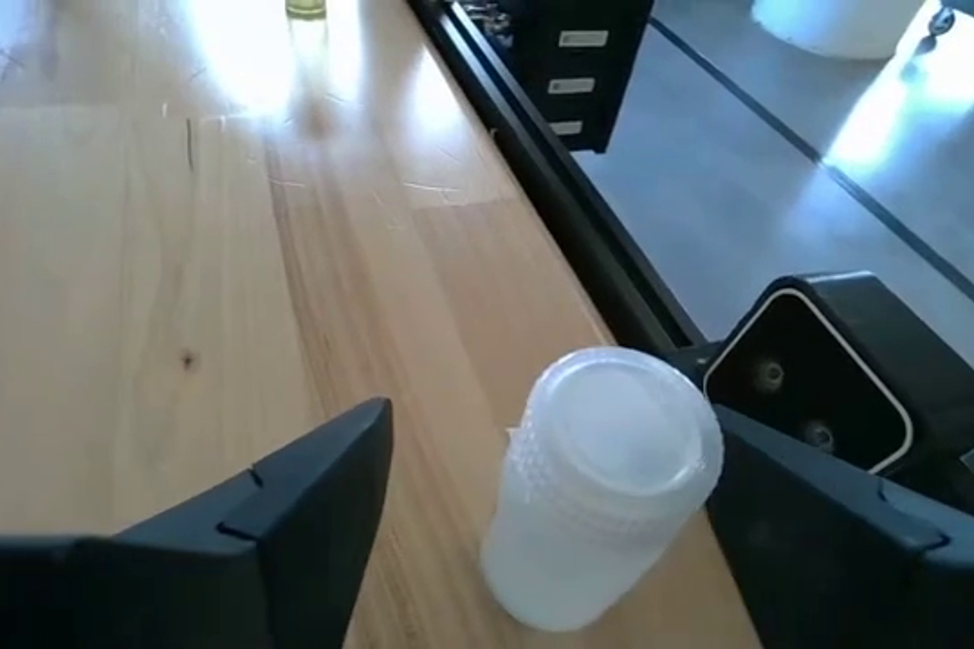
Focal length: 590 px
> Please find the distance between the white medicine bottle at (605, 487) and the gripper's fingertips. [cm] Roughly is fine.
2
